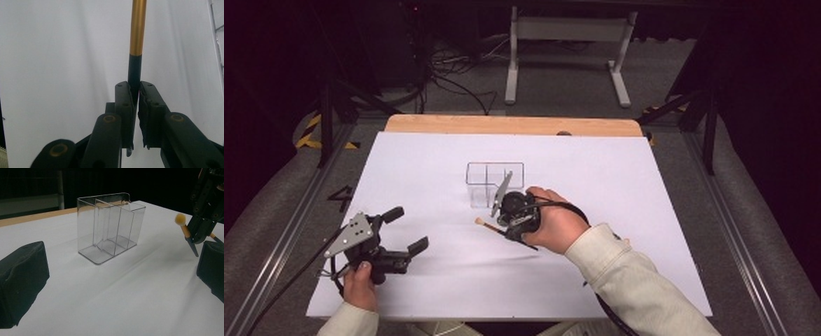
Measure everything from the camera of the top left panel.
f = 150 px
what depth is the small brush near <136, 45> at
roughly 8.1 centimetres
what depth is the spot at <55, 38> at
roughly 17.6 centimetres
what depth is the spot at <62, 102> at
roughly 17.4 centimetres
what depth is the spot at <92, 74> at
roughly 17.3 centimetres
